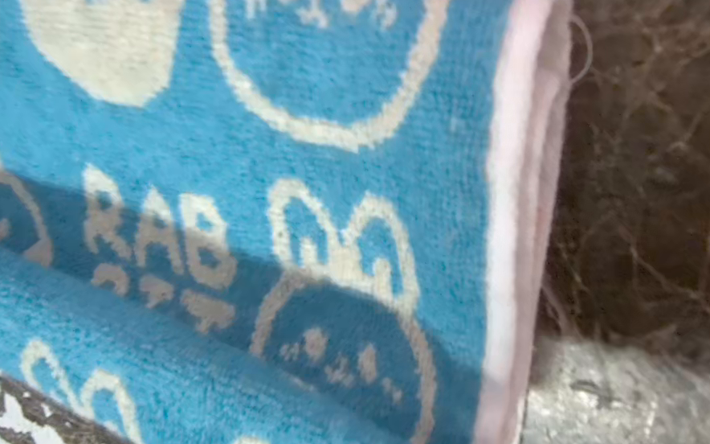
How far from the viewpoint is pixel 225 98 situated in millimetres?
114

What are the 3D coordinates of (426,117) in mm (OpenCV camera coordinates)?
(12, -16, 89)

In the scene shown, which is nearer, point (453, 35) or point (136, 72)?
point (453, 35)

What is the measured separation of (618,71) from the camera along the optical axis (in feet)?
0.309

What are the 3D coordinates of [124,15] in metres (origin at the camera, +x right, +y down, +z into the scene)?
(-0.046, -0.040, 0.121)

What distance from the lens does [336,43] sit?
9.4cm

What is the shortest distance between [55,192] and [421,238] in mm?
114

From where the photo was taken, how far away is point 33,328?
5.66 inches

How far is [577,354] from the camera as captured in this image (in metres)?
0.113

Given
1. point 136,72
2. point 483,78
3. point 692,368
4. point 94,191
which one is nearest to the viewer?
point 483,78

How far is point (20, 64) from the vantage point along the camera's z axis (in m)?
0.147

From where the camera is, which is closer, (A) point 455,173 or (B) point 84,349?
(A) point 455,173

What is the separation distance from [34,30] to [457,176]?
0.108 m

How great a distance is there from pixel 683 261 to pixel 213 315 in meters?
0.111

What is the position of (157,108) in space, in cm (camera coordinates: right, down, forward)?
(-4.2, -2.4, 12.8)

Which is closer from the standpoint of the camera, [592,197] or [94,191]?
[592,197]

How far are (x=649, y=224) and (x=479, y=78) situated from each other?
47 mm

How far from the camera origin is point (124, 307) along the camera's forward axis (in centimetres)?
13.8

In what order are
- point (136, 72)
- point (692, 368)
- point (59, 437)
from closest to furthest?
point (692, 368), point (136, 72), point (59, 437)

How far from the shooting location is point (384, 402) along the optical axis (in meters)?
0.118

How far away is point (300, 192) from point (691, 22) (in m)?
0.081

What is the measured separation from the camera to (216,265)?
14.3 cm

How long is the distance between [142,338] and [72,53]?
0.205 feet
